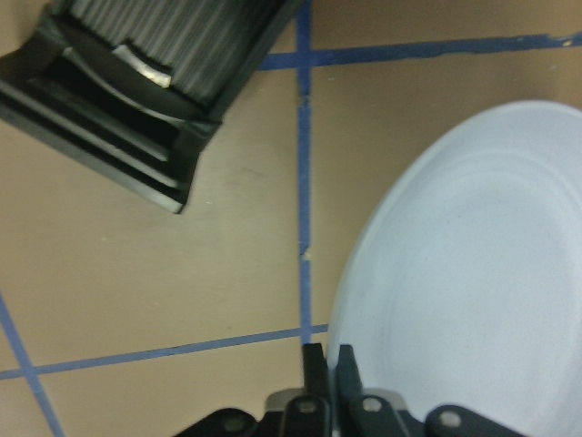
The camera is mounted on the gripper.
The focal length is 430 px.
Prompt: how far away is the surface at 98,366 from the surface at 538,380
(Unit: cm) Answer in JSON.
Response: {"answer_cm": 37.6}

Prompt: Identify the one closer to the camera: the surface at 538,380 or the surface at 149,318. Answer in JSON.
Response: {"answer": "surface at 538,380"}

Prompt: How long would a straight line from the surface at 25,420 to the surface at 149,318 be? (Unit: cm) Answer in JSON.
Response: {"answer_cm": 18.8}

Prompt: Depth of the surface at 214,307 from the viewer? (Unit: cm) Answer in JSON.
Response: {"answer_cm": 39.7}

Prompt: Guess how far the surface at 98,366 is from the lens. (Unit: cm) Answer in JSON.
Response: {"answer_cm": 41.1}

